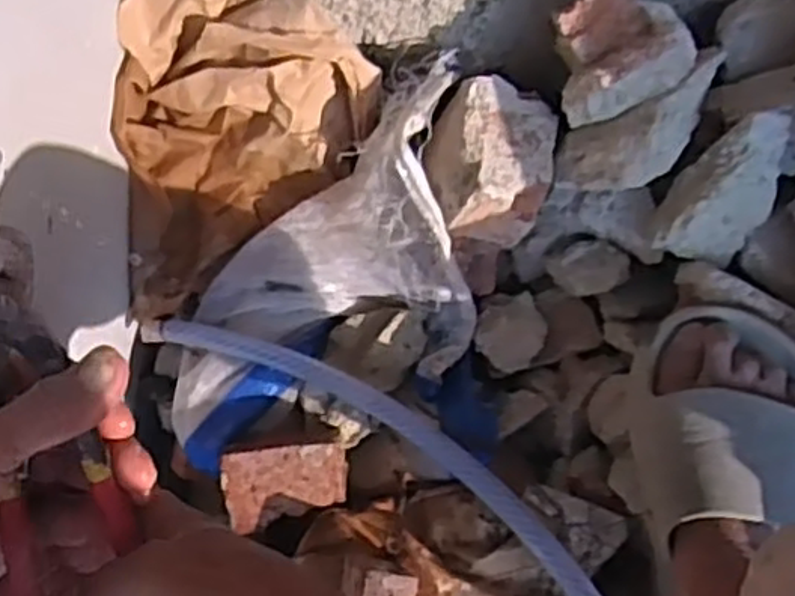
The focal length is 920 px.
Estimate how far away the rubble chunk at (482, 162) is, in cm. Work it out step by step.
Edge pixels: (495, 74), (495, 247)
Real size ≈ 12.1 cm
Apparent size = 247 − 74 = 173 px
Distance = focal length × real size / apparent size = 920 × 12.1 / 173 = 64.3 cm
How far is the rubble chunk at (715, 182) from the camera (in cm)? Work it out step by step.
Edge pixels: (789, 115), (671, 254)
Real size ≈ 12.1 cm
Apparent size = √((789 − 671)² + (254 − 115)²) = 182 px
Distance = focal length × real size / apparent size = 920 × 12.1 / 182 = 61.2 cm
